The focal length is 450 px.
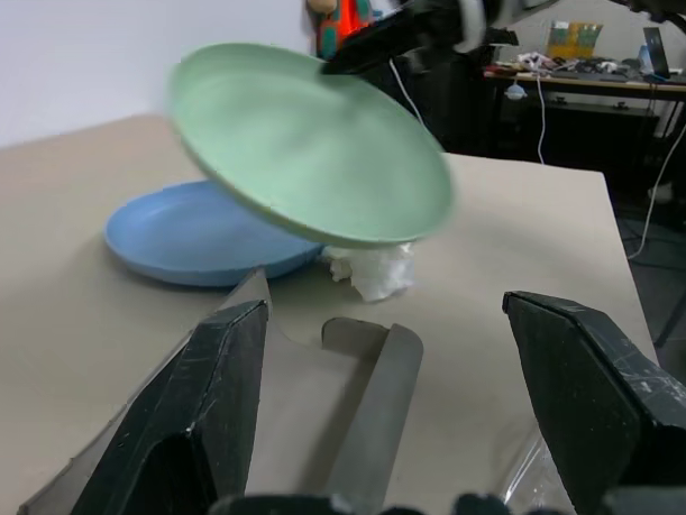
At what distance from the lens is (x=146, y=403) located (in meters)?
0.06

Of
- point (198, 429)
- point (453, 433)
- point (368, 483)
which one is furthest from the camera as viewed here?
point (453, 433)

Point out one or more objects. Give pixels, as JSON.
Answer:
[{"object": "blue plate", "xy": [195, 236]}]

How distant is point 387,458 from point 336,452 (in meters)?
0.03

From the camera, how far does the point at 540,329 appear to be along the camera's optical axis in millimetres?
88

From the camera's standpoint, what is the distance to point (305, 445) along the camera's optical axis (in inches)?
7.27

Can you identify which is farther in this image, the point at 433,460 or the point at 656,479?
the point at 433,460

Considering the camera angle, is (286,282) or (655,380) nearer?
(655,380)

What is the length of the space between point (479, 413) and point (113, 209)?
363mm

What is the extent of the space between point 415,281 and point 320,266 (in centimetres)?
7.0

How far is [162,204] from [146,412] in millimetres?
369

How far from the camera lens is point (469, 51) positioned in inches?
11.41

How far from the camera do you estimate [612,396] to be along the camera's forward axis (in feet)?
0.21

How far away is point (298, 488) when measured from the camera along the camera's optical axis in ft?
0.55

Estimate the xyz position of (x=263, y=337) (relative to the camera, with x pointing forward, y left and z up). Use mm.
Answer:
(100, 18, -18)

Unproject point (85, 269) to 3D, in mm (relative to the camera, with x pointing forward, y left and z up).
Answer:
(317, 186, -9)

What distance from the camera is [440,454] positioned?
0.646 feet

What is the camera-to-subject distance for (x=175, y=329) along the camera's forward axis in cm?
26.2
